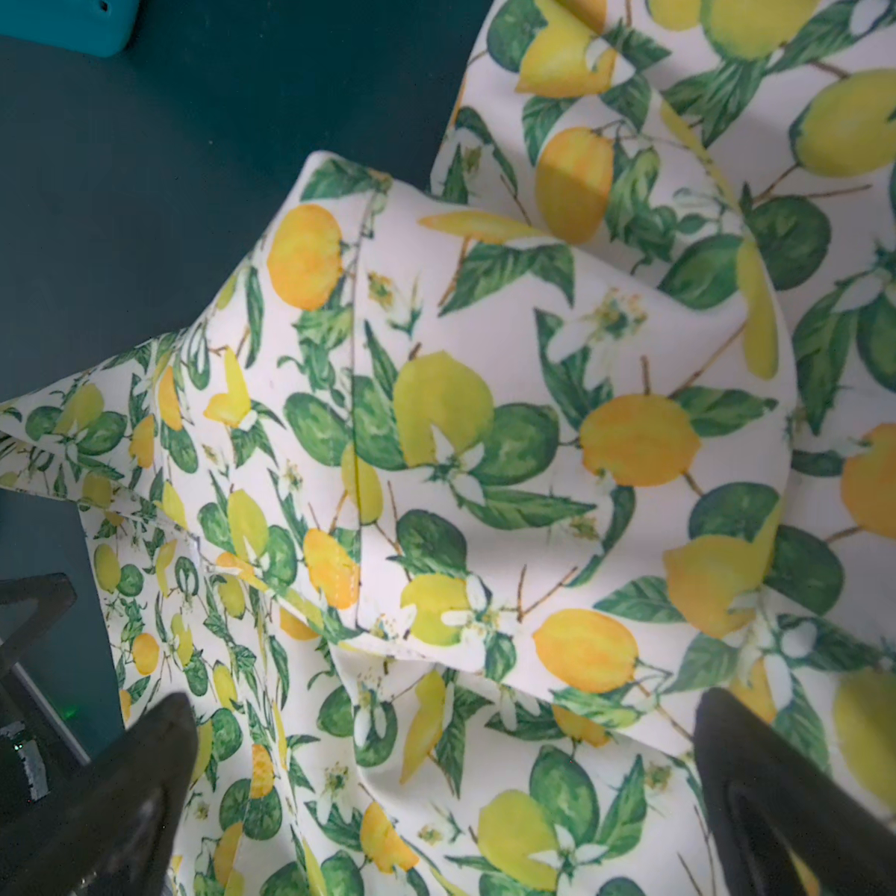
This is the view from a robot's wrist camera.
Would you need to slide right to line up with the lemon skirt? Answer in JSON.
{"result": true}
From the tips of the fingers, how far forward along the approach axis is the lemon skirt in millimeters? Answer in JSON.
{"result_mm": 29}
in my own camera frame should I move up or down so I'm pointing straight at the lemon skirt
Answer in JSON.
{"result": "up"}
